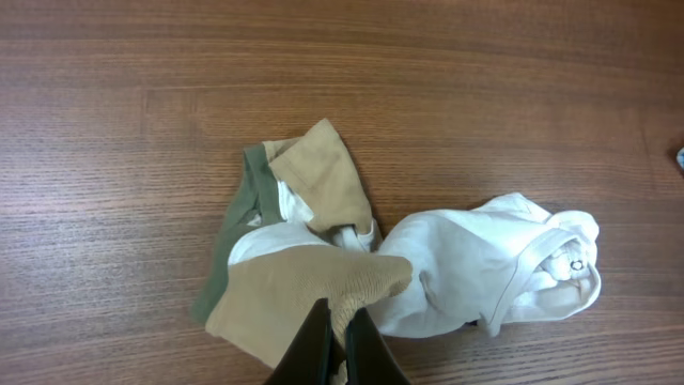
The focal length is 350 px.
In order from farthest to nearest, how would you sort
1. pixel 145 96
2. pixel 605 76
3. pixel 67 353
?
pixel 605 76, pixel 145 96, pixel 67 353

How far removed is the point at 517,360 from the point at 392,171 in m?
0.18

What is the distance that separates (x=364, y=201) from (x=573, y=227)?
18.6 centimetres

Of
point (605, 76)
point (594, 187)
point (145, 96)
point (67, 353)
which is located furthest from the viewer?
point (605, 76)

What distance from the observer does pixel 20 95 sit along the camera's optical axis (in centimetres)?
25.4

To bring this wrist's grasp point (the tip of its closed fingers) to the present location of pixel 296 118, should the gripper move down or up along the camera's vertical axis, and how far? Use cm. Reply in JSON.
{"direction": "up", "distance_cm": 9.7}

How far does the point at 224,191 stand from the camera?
0.873 ft

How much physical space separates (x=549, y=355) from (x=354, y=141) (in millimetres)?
243

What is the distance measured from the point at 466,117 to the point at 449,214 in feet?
0.34

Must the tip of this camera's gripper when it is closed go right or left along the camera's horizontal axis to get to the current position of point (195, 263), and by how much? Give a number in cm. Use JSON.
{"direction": "left", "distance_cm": 10.6}

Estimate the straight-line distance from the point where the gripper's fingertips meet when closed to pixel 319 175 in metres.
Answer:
0.18

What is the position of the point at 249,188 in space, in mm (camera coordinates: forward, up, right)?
(264, 4, -71)

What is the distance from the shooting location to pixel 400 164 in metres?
0.30

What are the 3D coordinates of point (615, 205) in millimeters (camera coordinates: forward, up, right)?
(333, -12, 265)

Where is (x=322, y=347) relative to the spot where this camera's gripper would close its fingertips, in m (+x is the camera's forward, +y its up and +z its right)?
(-0.028, 0.004, -0.003)

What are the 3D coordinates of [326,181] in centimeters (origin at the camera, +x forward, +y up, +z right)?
(26.9, 0.9, -1.3)

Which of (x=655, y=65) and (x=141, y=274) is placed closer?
(x=141, y=274)

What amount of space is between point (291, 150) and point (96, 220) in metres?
0.15

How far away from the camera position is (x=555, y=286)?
0.29 m

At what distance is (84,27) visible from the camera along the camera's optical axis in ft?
0.90

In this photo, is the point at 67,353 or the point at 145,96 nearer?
the point at 67,353

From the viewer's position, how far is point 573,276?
0.29m

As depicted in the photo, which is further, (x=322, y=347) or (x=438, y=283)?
(x=438, y=283)

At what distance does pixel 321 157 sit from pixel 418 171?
0.09 m

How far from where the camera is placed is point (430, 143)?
1.016 feet

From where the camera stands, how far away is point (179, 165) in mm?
264

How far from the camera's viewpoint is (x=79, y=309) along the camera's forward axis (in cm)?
23.0
